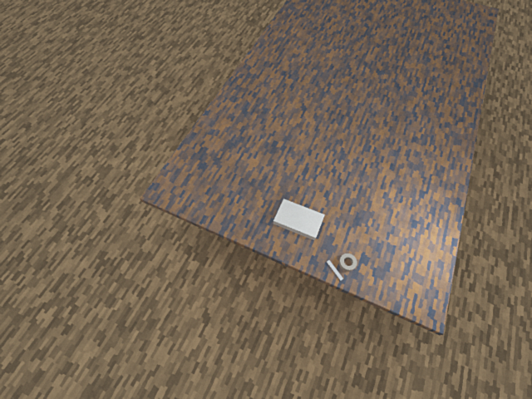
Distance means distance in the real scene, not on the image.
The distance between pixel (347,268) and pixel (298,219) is 24.9 cm.
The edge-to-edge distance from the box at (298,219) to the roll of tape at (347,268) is 10.9 cm.
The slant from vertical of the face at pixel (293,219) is 90 degrees.
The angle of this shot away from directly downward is 28 degrees.
